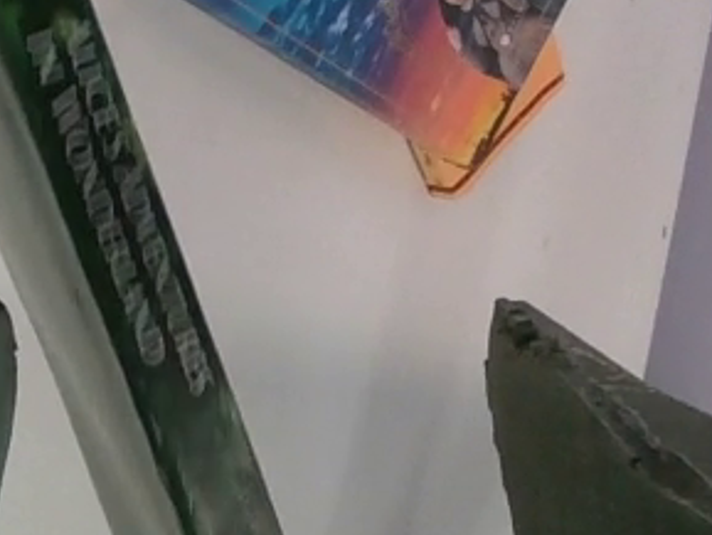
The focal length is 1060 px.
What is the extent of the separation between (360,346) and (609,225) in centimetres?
25.7

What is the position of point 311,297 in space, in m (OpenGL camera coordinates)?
(-0.023, -0.014, -0.526)

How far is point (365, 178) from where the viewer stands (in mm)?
543

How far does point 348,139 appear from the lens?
0.528 meters

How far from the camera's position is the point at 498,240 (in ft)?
2.099

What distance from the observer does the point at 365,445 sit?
0.573 metres

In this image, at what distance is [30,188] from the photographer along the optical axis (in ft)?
0.432

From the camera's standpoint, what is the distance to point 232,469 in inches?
5.74

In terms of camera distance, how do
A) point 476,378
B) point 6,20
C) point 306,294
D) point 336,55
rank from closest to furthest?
point 6,20 → point 336,55 → point 306,294 → point 476,378

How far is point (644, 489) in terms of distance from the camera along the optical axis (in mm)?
92

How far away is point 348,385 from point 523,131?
19.9 cm

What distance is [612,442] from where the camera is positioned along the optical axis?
0.100m

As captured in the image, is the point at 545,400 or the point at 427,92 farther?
the point at 427,92

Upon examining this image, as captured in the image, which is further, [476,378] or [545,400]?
[476,378]

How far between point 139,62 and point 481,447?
0.342m

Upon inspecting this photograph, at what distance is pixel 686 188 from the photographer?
864mm

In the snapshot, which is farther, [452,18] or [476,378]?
[476,378]

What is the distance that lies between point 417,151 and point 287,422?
0.158 metres

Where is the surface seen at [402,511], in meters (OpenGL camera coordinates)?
(0.024, -0.135, -0.607)

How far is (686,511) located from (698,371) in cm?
79.4

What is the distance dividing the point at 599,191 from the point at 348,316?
0.253 m

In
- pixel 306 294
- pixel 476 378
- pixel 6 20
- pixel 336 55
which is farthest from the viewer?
pixel 476 378

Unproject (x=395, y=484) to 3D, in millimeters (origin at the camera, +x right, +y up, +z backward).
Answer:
(20, -119, -598)
